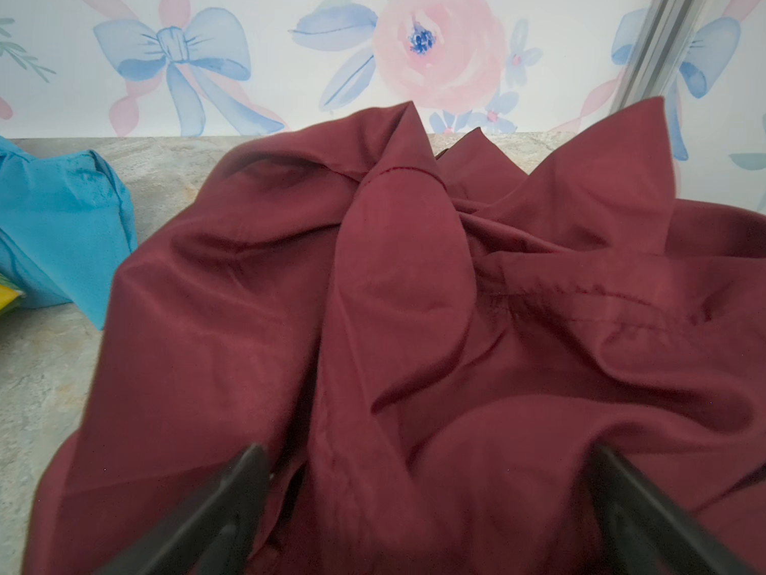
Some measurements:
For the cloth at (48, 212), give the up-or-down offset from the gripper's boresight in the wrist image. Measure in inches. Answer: up by 0.8 inches
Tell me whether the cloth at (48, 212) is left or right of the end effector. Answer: left
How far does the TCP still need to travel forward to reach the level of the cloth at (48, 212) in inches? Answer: 6.1 inches
